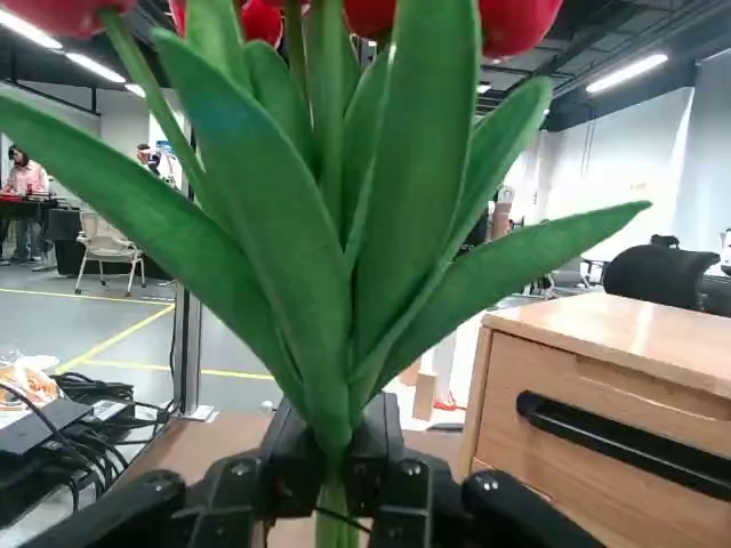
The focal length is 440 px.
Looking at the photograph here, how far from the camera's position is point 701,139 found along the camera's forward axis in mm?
4448

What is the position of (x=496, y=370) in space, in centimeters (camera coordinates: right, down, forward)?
(13.6, 9.8, 47.2)

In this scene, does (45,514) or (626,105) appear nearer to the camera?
(45,514)

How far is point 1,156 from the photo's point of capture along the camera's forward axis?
501.5cm

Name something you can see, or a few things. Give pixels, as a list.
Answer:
- fanned leaves [338,262]

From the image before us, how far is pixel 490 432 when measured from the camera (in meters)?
0.481

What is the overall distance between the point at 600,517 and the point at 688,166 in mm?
5372

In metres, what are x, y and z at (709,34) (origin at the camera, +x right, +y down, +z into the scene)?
(3.262, -2.338, 4.210)

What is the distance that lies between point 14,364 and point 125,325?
3231mm

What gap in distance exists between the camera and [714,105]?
434.4 cm

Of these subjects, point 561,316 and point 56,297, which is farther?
point 56,297

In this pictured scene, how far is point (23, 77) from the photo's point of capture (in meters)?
5.531

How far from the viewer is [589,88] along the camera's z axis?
5340 mm

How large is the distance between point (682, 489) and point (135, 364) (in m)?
3.136

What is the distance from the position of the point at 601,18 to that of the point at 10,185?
6704 millimetres

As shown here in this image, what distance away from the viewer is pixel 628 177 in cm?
514.6

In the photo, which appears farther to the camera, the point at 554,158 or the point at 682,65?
the point at 554,158

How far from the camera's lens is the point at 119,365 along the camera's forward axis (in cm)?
285.5
